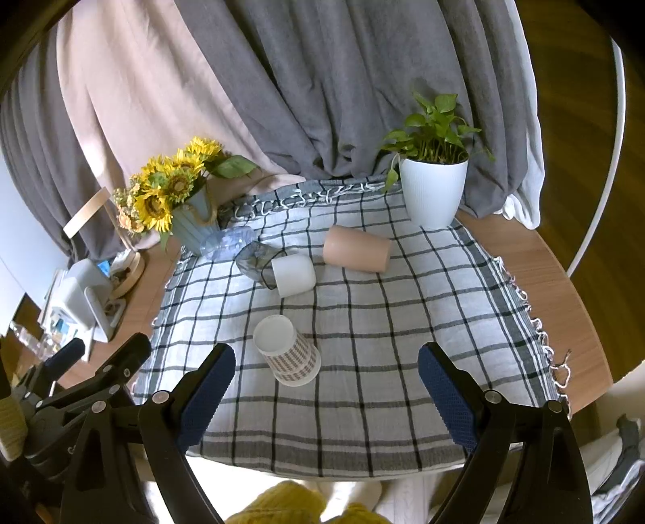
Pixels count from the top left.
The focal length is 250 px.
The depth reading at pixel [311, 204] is 61.8 cm.
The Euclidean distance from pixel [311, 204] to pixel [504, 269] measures 47.3 cm.
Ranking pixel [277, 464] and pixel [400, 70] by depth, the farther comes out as pixel [400, 70].
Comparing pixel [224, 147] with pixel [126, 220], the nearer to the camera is pixel [126, 220].
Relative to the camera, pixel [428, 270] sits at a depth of 40.9 cm.
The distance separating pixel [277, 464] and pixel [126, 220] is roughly 51.0 cm.
